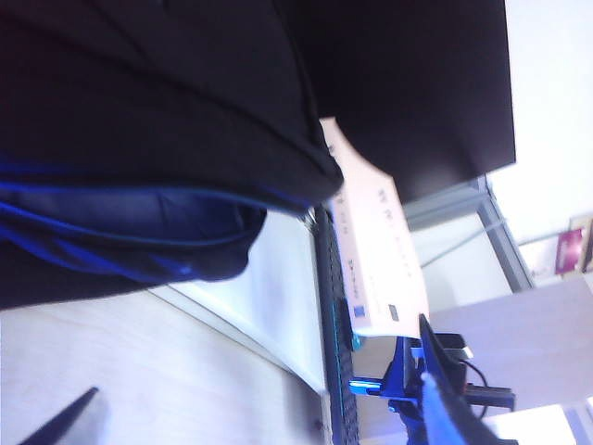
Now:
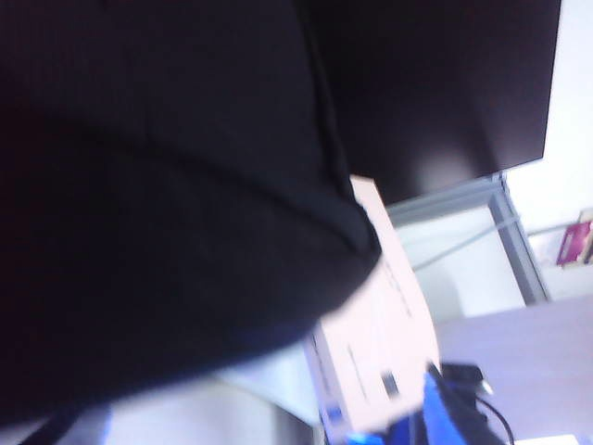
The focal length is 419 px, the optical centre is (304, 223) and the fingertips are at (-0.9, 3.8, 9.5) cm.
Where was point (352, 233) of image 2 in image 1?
[322, 164]
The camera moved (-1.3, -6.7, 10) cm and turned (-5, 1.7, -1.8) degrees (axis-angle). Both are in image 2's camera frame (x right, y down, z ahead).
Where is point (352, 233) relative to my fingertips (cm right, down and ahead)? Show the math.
Same point in image 1: (322, 164)
Lens distortion: small
Corrected for the turn = (322, 164) rotated by (5, -1.7, 1.8) degrees = (312, 127)
Disparity in y = 127 - 233 = -106 px
Pixels from centre = 127 - 223 = -96 px
Depth = (focal length * move down - pixels from centre * move ahead) / disparity = (419 * (-6.7) - (-96) * 10) / (-106) = (-2807.3 - (-960)) / (-106) = -1847.3 / (-106) = 17.4 cm
Right of the camera = (x - centre x) * depth / focal length = (352 - 304) * 17.4 / 419 = 2.0 cm
Down from the camera = (y - centre y) * depth / focal length = (233 - 223) * 17.4 / 419 = 0.4 cm
From the fingertips = (right, down, depth) - fingertips = (2.0, 0.4, 17.4) - (-0.9, 3.8, 9.5) = (2.9, -3.4, 7.9) cm
Between the fingers? no
